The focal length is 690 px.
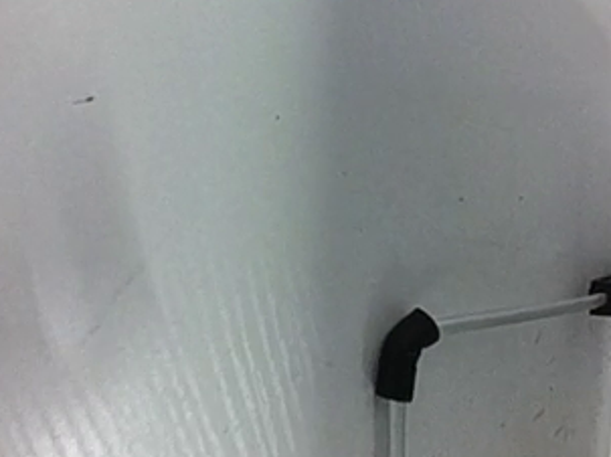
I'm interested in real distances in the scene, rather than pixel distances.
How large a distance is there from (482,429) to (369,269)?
0.08 meters

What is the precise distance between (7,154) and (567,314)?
7.99 inches

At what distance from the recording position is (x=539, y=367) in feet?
0.77

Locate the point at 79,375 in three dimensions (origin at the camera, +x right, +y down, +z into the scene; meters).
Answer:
(-0.047, 0.030, 0.136)

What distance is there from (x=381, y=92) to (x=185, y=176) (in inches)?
2.48

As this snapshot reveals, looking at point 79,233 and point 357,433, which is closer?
point 79,233

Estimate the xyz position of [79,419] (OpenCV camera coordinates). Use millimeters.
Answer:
(-48, 40, 136)

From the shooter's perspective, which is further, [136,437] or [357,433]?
[357,433]

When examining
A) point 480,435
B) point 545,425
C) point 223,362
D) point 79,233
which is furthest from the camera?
point 545,425

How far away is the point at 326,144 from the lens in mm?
172

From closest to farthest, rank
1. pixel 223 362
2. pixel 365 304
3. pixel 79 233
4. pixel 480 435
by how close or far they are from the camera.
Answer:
pixel 79 233 < pixel 223 362 < pixel 365 304 < pixel 480 435

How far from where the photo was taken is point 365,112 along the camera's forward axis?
0.18 meters

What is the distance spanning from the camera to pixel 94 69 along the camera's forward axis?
0.443 ft

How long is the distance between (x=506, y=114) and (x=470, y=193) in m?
0.03

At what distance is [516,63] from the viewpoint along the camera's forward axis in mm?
219

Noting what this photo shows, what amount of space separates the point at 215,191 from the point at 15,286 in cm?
5.0

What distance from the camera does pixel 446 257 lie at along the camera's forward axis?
0.20 meters

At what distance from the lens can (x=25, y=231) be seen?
0.13 meters

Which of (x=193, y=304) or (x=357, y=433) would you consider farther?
(x=357, y=433)

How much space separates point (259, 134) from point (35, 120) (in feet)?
0.18

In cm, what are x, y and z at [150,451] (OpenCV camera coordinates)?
(-3.5, 5.0, 14.6)

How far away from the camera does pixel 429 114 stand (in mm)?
195

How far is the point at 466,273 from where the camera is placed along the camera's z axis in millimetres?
207
